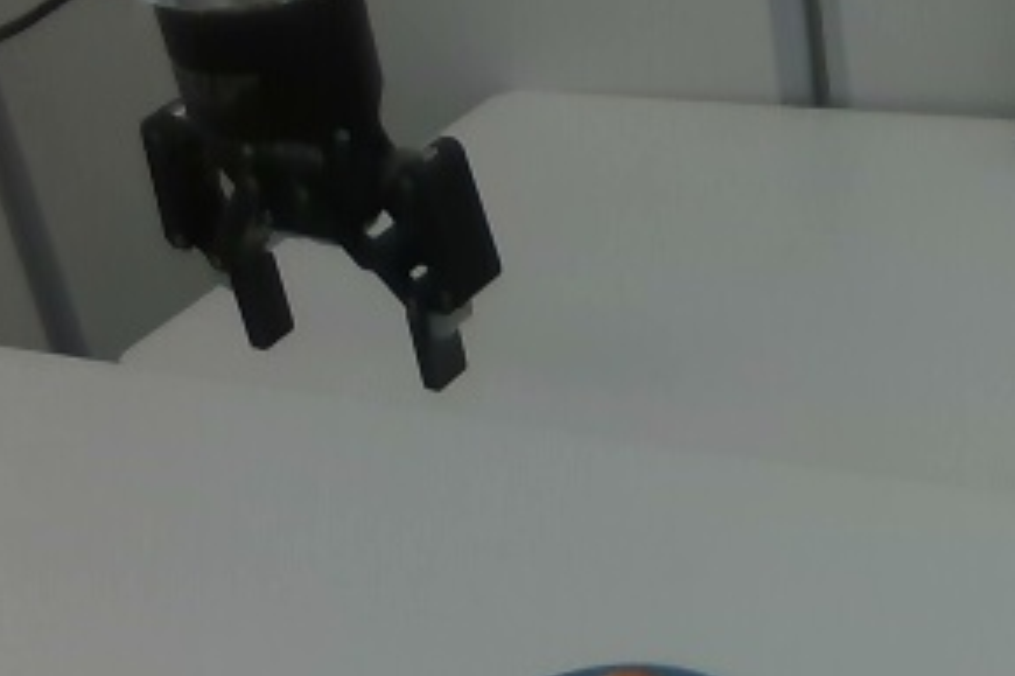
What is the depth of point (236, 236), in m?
0.846
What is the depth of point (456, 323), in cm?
84.1
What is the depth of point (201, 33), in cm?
76.1
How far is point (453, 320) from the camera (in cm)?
84.1
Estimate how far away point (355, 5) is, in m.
0.780
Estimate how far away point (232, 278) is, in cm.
87.3
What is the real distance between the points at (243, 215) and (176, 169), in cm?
3.7
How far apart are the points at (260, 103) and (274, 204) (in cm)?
6.7
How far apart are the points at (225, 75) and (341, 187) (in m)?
0.063
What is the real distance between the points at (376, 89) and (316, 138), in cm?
2.9
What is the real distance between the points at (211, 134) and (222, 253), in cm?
8.6
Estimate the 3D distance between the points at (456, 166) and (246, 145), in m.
0.077
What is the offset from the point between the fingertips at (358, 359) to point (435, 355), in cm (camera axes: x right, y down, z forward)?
3.7, 0.2, -3.6
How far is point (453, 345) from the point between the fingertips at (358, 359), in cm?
5.9
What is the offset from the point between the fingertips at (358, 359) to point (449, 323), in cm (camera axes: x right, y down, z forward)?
4.4, -1.0, -4.0
